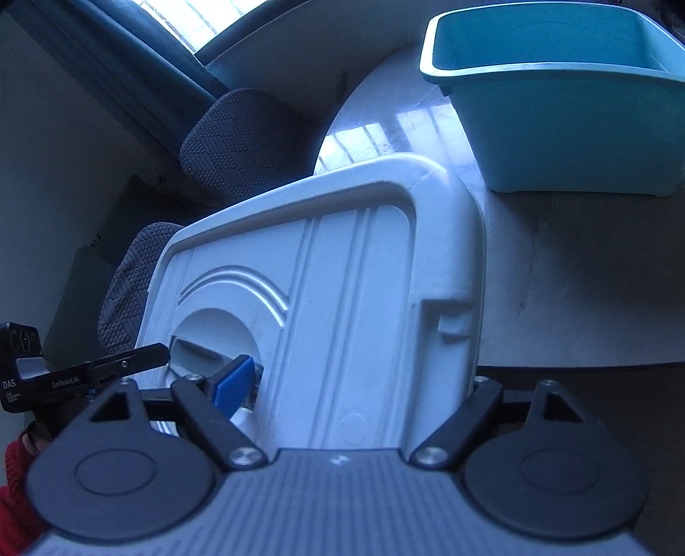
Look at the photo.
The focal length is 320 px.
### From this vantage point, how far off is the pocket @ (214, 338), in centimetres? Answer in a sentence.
Along the camera's viewing axis, the pocket @ (214, 338) is 17.1 centimetres out.

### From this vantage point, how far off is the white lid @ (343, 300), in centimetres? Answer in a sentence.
Along the camera's viewing axis, the white lid @ (343, 300) is 11.9 centimetres out.

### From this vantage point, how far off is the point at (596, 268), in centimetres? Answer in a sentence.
Along the camera's viewing axis, the point at (596, 268) is 24.3 centimetres out.

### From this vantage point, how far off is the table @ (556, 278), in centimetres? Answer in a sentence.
Along the camera's viewing axis, the table @ (556, 278) is 26.5 centimetres out.

